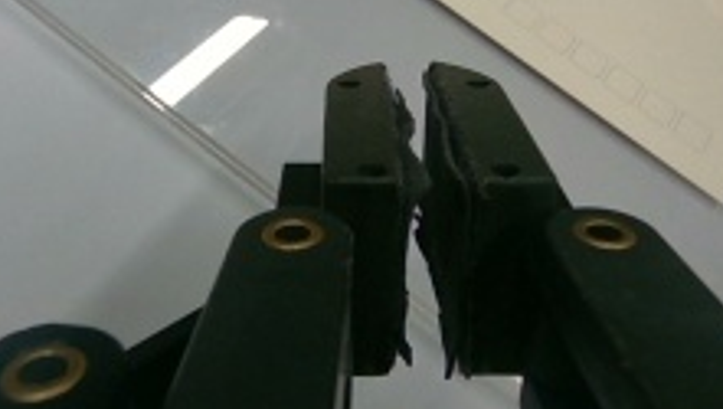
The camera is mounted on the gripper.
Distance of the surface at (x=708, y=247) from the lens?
7.2 inches
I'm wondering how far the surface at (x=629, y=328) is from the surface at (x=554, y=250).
0.5 inches
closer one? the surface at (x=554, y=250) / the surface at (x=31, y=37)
the surface at (x=554, y=250)
